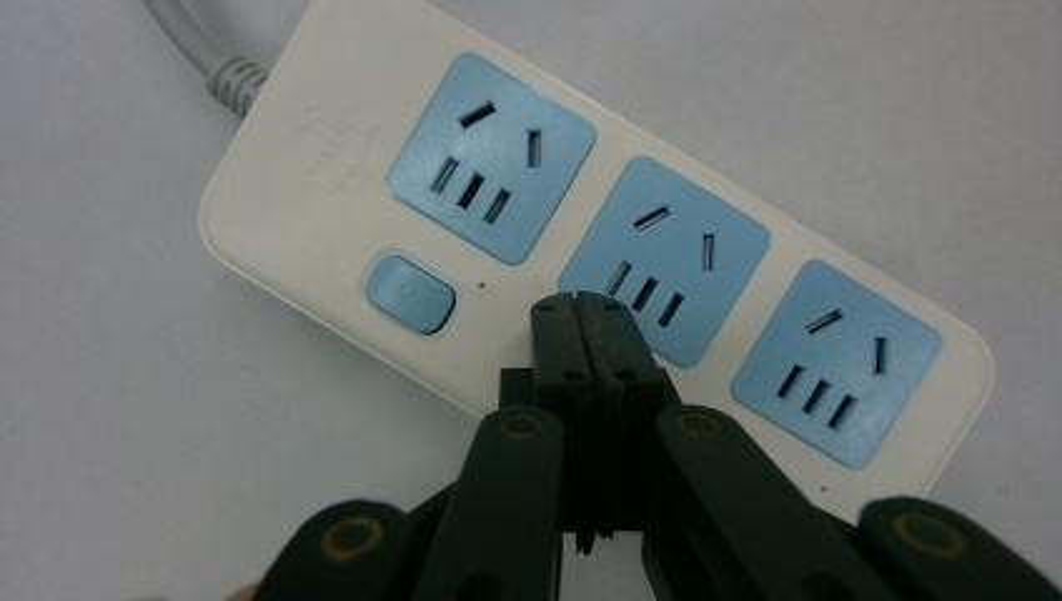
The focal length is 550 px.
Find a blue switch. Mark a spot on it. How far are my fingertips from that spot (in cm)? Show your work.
Where the fingertips would meet: pixel (577, 337), depth ≈ 11.4 cm
Blue switch: pixel (407, 291), depth ≈ 11.7 cm
Forward = object depth - fingertip depth = 11.7 - 11.4 = 0.3 cm
Right of the fingertips ≈ -3.6 cm
Down from the fingertips ≈ -0.9 cm
Total distance = sqrt(forward^2 + right^2 + down^2) = sqrt(0.3^2 + (-3.6)^2 + (-0.9)^2) = 3.7 cm
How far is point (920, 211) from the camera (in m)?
0.144
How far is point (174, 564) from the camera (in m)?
0.149
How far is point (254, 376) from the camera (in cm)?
14.6
